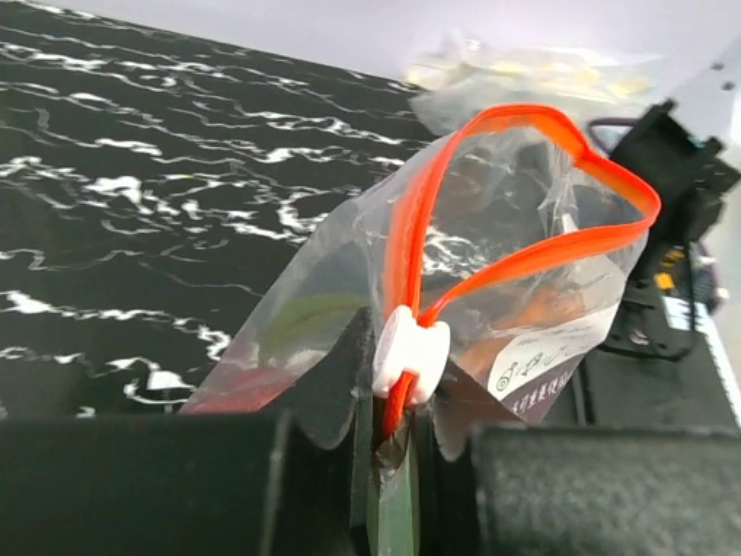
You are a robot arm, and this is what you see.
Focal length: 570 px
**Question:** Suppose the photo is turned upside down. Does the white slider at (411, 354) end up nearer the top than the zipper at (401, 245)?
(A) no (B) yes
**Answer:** (B)

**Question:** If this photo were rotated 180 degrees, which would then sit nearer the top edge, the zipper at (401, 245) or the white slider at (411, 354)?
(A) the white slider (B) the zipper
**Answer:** (A)

